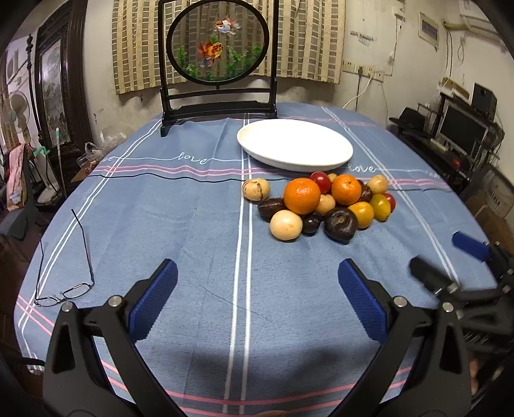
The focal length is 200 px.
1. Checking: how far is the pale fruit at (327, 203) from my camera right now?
10.1 inches
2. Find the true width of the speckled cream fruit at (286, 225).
1.6 inches
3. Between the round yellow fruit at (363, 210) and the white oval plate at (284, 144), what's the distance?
10.3 inches
